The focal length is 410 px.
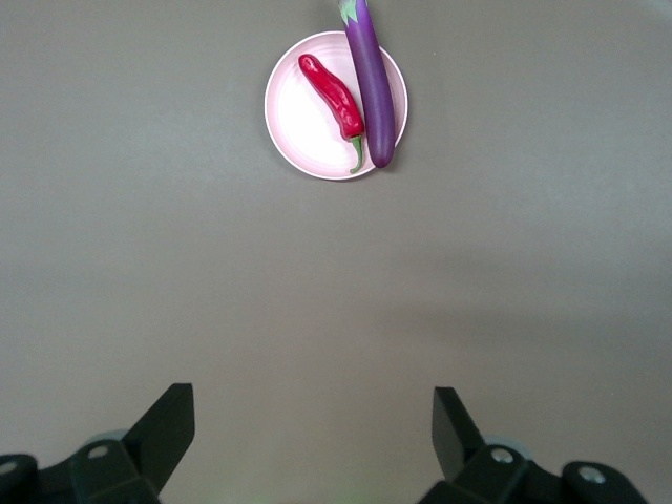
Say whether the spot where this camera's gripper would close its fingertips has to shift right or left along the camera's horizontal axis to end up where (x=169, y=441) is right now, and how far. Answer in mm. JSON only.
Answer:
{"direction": "left", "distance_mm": 44}

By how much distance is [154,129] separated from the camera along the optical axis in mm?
595

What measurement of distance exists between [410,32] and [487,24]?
0.11 metres

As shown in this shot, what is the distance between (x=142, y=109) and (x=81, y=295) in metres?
0.30

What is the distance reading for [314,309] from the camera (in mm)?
621

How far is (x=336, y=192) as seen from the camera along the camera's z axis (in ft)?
1.96

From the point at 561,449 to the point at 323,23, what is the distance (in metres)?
0.74

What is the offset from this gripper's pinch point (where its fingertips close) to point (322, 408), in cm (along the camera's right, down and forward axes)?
(-1.6, 17.9, 47.7)

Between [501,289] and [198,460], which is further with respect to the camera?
[198,460]

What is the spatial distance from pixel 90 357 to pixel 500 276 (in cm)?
65.2

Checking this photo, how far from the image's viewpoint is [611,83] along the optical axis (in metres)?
0.56

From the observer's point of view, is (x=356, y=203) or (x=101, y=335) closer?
(x=356, y=203)

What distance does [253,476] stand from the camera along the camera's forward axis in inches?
26.04

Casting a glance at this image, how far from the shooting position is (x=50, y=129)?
60.0 cm

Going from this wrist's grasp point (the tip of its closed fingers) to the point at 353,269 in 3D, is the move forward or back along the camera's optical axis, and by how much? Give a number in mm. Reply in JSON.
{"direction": "forward", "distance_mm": 447}

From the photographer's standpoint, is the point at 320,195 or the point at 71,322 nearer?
the point at 320,195

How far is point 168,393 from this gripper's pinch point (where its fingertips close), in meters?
0.06

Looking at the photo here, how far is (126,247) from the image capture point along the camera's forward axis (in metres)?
0.62

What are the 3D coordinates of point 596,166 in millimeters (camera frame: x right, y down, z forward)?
(370, -129, 579)

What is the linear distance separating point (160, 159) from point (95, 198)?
0.392ft

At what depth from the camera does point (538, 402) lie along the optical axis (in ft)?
2.06

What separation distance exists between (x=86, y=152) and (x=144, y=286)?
216 millimetres

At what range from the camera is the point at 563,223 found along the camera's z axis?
1.938 ft

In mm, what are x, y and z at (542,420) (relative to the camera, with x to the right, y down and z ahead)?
(317, 256, 631)

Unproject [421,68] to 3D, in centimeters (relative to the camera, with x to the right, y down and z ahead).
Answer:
(11.6, -26.5, 57.1)
